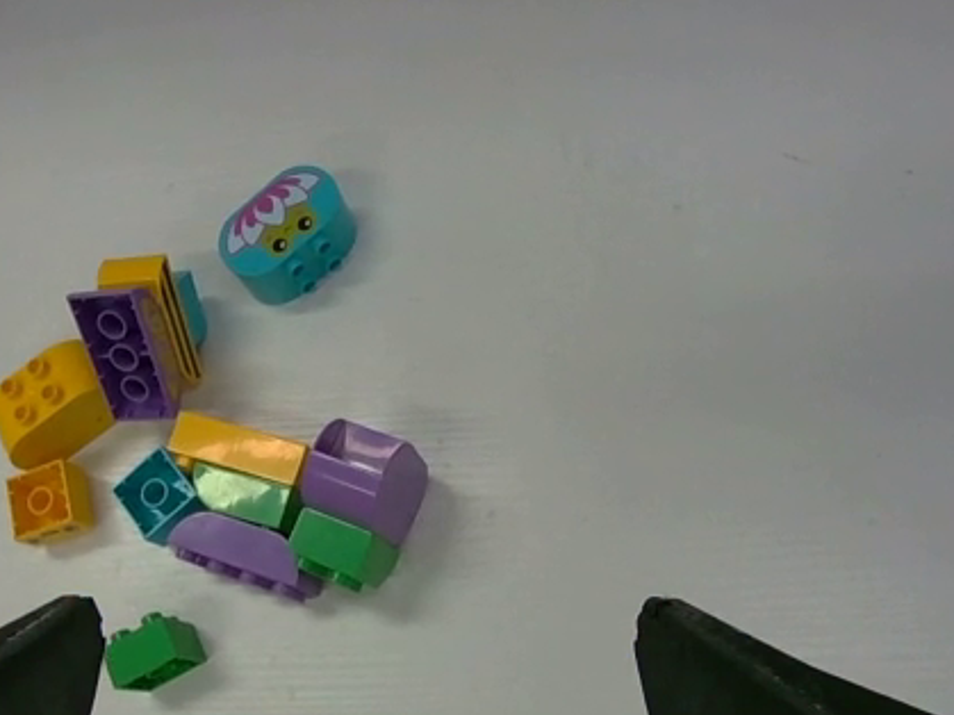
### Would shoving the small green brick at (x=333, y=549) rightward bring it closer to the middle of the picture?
Yes

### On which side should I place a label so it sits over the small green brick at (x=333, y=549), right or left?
Left

